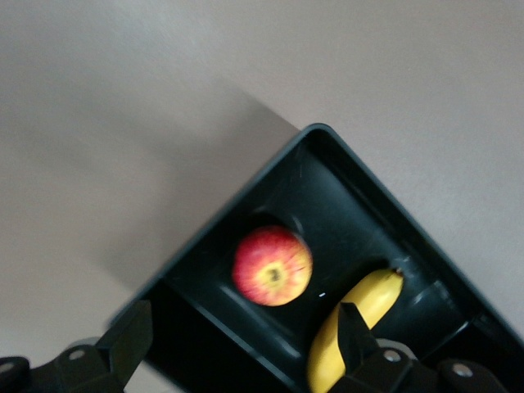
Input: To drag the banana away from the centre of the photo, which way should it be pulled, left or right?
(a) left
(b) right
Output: b
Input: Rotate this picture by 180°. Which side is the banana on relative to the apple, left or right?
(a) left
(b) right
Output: a
